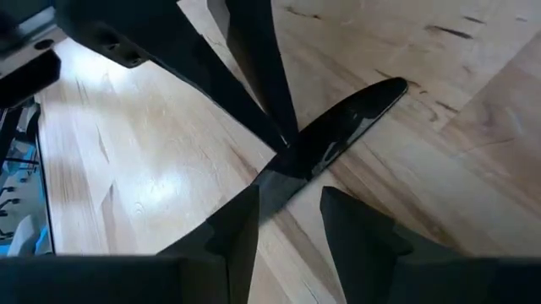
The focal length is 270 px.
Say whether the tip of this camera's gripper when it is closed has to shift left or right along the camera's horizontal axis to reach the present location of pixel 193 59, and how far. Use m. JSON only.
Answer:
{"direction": "left", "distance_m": 0.032}

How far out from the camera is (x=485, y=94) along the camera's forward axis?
88 millimetres

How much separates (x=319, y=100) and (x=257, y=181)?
0.154ft

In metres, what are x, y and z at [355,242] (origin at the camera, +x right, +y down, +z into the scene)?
(0.024, 0.025, 0.076)

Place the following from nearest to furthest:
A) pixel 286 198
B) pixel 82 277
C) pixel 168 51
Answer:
pixel 82 277 < pixel 168 51 < pixel 286 198

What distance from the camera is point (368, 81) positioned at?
0.370 feet

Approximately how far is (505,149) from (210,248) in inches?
3.58

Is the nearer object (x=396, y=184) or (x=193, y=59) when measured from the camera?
(x=193, y=59)

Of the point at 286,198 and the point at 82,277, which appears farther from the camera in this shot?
the point at 286,198

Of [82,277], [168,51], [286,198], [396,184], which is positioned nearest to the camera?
[82,277]

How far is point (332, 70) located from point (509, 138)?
68 millimetres

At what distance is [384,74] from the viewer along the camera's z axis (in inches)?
4.31

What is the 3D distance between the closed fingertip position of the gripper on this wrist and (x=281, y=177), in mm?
15

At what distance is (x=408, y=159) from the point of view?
3.90 inches

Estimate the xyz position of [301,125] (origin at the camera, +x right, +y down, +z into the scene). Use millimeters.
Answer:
(16, -13, 129)

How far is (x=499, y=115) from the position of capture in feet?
0.281

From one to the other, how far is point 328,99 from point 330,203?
0.166 ft

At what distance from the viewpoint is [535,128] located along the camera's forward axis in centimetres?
8.0

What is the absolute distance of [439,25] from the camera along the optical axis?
9.9cm

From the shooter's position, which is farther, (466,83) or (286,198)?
(286,198)

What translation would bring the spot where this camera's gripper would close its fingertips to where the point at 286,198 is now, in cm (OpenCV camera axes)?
(-0.2, 0.1, 1.2)

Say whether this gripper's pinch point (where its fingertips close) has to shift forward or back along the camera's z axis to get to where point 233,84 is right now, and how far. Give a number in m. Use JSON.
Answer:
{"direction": "back", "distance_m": 0.022}

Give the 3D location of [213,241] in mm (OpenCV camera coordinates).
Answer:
(-12, 20, 63)

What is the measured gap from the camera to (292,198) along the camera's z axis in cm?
12.3

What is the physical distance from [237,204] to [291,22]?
10.2 cm

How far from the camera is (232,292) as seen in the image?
6.1 cm
